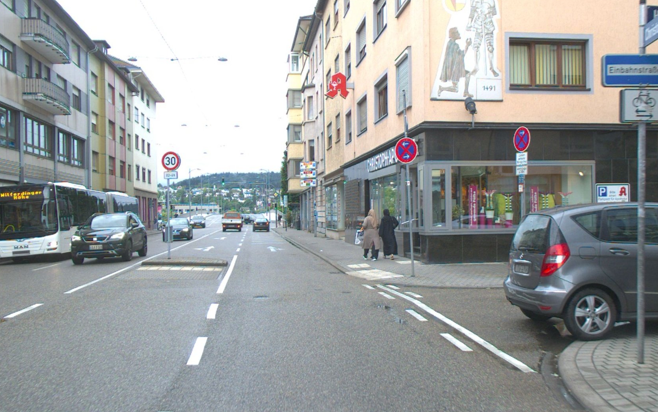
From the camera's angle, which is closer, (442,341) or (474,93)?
(442,341)

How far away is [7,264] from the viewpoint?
23604mm

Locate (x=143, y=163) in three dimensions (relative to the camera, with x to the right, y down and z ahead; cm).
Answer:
(-2083, -452, 7224)

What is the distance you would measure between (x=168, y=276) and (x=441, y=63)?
9290 millimetres

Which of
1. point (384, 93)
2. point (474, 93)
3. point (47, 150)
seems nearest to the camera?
point (474, 93)

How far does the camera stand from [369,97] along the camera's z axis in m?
26.6

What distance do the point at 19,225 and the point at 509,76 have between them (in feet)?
62.3

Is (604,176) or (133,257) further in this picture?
(133,257)

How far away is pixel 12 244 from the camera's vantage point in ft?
75.9

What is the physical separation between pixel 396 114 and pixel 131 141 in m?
49.2

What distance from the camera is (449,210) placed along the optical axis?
1796 centimetres

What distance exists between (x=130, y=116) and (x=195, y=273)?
52.5 meters

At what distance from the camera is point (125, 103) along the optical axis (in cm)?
6098

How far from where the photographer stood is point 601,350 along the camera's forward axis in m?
6.77

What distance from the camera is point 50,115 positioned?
39.0m

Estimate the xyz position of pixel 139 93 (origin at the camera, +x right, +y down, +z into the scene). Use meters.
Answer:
(-19.55, -11.07, 66.48)

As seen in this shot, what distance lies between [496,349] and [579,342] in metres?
1.03

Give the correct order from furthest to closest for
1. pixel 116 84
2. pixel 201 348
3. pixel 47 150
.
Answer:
pixel 116 84 → pixel 47 150 → pixel 201 348

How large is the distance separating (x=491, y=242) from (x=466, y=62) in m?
4.94

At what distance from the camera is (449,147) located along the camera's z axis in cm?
1801

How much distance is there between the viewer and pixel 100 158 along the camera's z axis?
5176 cm

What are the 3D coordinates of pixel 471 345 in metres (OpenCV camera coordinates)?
(1.66, 1.54, 7.37)

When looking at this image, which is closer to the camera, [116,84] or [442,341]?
[442,341]
